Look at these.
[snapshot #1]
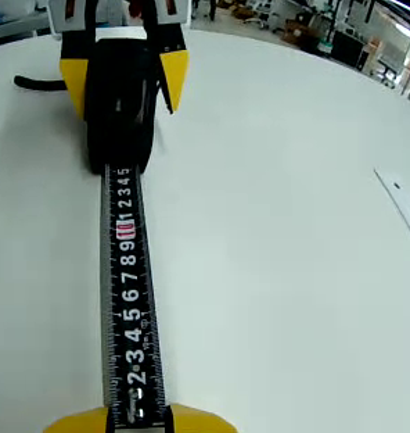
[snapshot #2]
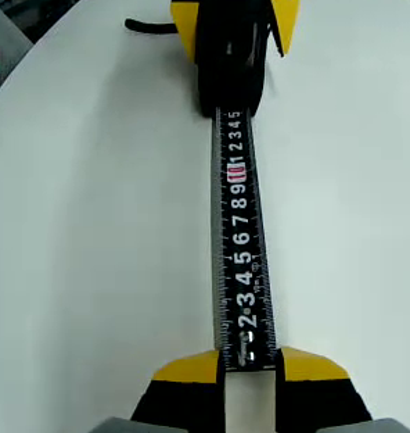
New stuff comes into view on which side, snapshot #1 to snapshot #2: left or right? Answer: Left
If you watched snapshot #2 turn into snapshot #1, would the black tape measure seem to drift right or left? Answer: Left
